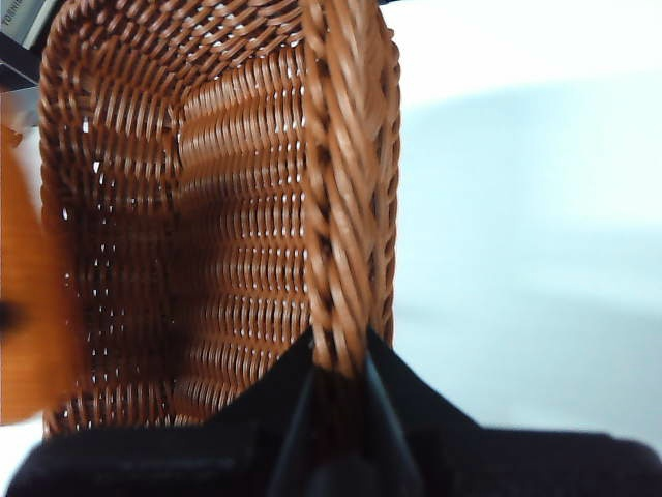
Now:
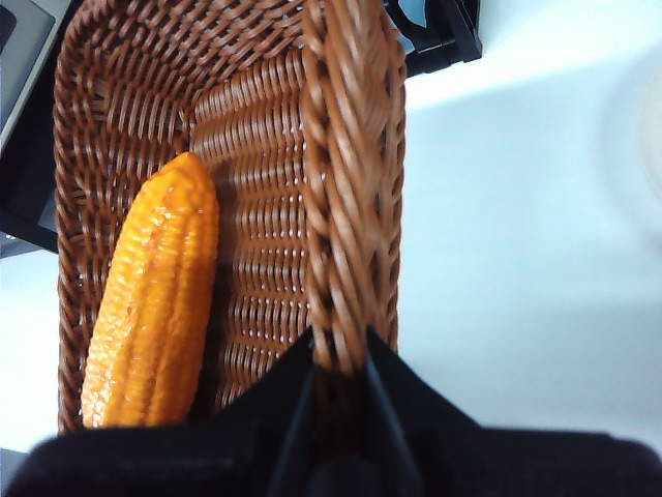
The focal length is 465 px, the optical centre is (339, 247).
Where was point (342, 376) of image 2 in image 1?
moved
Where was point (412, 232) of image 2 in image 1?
[530, 154]
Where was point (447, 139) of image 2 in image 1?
[589, 50]
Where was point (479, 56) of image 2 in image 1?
out of view
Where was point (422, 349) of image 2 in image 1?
[529, 286]
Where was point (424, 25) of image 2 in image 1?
out of view
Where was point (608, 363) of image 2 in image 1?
out of view
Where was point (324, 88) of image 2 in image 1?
moved
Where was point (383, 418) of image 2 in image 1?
on the gripper
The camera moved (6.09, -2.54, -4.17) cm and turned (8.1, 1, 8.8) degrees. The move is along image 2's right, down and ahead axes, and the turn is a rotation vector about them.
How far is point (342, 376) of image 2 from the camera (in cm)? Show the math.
Same point in image 1: it moved, so can't triangulate
Estimated depth ≈ 10.9 cm
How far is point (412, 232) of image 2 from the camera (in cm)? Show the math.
Same point in image 1: (530, 154)
Lens distortion: small
Without the rotation = (530, 154) rotated by (-8.1, -1, -8.8) degrees = (506, 195)
Disparity in x = 506 − 412 = 94 px
Pixels from centre = 506 − 339 = 167 px
Depth = (focal length × move right − pixels from centre × move ahead) / disparity = (465 × 6.09 − 167 × (-4.17)) / 94 = (2831.85 − (-696.39)) / 94 = 3528.24 / 94 = 37.5 cm
